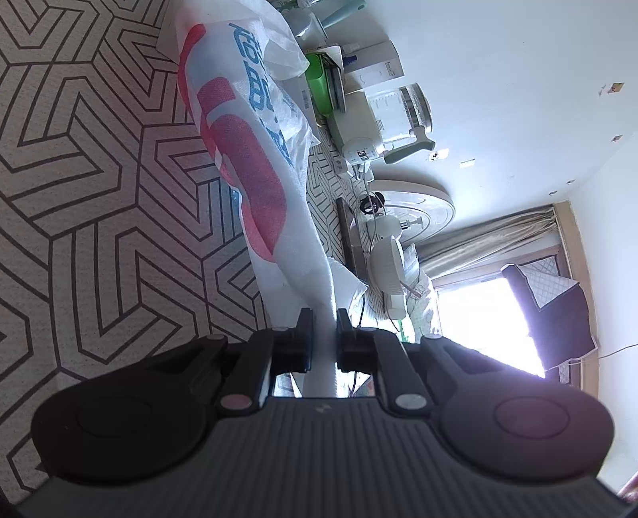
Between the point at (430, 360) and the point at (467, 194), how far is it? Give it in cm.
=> Around 200 centimetres, point to point.
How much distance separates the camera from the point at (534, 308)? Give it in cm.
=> The depth is 221 centimetres.
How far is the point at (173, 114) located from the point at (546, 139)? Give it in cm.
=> roughly 164 centimetres
